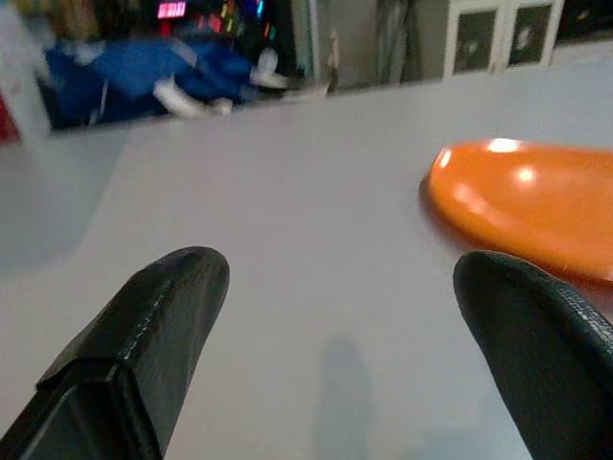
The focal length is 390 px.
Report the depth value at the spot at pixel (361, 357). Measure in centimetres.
It's 15.7 cm away.
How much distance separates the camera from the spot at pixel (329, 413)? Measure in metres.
Depth: 0.137 m.
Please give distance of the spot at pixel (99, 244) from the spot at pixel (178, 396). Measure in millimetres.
roughly 202 mm
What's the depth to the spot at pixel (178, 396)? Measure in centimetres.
The depth is 7.4 cm.
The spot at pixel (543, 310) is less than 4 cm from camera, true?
no
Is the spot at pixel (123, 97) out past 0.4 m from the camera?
yes
